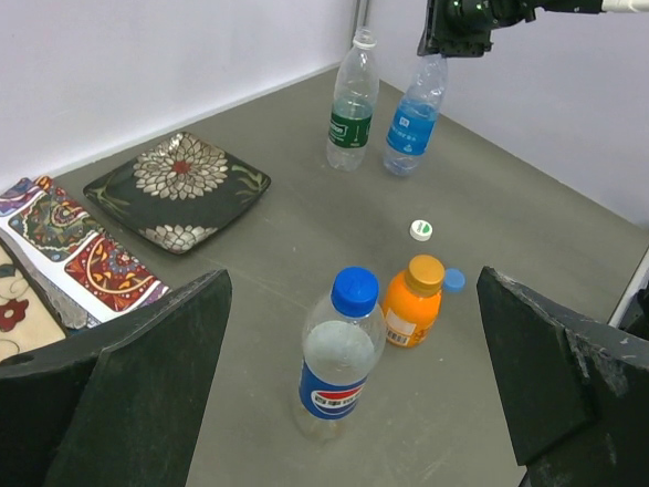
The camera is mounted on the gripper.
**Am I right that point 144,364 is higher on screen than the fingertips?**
no

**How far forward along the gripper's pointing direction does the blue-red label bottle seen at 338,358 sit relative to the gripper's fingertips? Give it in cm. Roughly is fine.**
5 centimetres

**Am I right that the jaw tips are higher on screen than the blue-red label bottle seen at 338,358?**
yes

